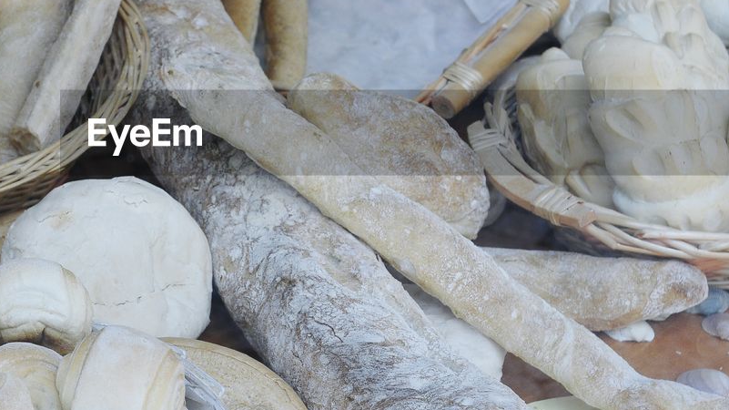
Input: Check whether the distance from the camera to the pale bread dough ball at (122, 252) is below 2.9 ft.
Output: No
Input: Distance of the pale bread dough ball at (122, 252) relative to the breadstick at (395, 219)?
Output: 0.7 ft
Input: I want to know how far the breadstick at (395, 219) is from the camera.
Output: 4.1 ft
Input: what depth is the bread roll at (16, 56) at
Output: 4.5 ft
